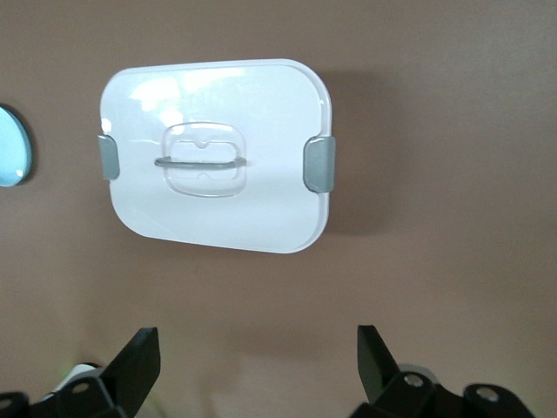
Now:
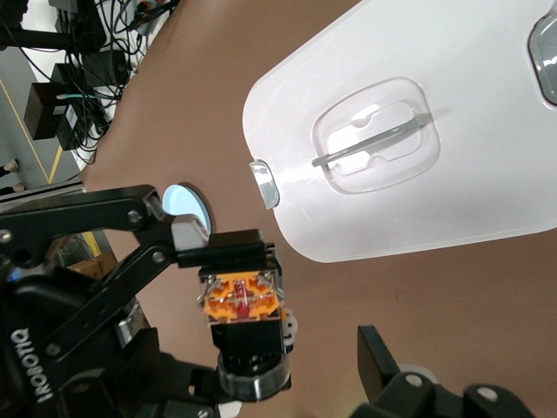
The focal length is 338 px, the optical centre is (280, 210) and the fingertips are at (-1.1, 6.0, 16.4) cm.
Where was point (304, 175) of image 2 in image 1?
[145, 165]
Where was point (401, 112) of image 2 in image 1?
[228, 151]
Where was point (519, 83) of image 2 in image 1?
[295, 166]
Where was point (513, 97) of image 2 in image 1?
[290, 172]
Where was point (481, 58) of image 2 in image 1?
[281, 142]
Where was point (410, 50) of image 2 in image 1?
[245, 113]
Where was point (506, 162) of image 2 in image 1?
[277, 208]
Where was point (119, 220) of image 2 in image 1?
out of view
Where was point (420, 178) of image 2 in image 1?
[228, 199]
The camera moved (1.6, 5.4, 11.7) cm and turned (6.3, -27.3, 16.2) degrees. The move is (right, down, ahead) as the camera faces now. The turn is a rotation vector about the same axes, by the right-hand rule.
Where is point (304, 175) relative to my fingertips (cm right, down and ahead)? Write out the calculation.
Same point in image 1: (145, 165)
Lens distortion: small
Corrected for the turn = (145, 165) rotated by (-6.3, 27.3, -16.2) degrees = (310, 219)
Parallax in y = 219 - 175 = 44 px
Pixels from centre = 219 - 210 = 9 px
Depth = (focal length * move down - pixels from centre * move ahead) / parallax = (338 * 5.4 - 9 * 11.7) / 44 = (1825.2 - 105.3) / 44 = 1719.9 / 44 = 39.1 cm
Right of the camera = (x - centre x) * depth / focal length = (304 - 280) * 39.1 / 338 = 2.8 cm
Down from the camera = (y - centre y) * depth / focal length = (175 - 210) * 39.1 / 338 = -4.0 cm
Offset = (right, down, depth) - fingertips = (2.8, -4.0, 39.1) - (-1.1, 6.0, 16.4) = (3.9, -10.0, 22.7) cm
Between the fingers? no
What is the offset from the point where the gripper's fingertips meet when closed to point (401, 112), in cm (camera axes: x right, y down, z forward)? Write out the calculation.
Same point in image 1: (228, 151)
Lens distortion: small
Corrected for the turn = (228, 151) rotated by (-6.3, 27.3, -16.2) degrees = (381, 181)
Parallax in y = 181 - 112 = 69 px
Pixels from centre = 181 - 210 = -29 px
Depth = (focal length * move down - pixels from centre * move ahead) / parallax = (338 * 5.4 - (-29) * 11.7) / 69 = (1825.2 - (-339.3)) / 69 = 2164.5 / 69 = 31.4 cm
Right of the camera = (x - centre x) * depth / focal length = (401 - 280) * 31.4 / 338 = 11.2 cm
Down from the camera = (y - centre y) * depth / focal length = (112 - 210) * 31.4 / 338 = -9.1 cm
Offset = (right, down, depth) - fingertips = (11.2, -9.1, 31.4) - (-1.1, 6.0, 16.4) = (12.3, -15.1, 15.0) cm
Between the fingers? no
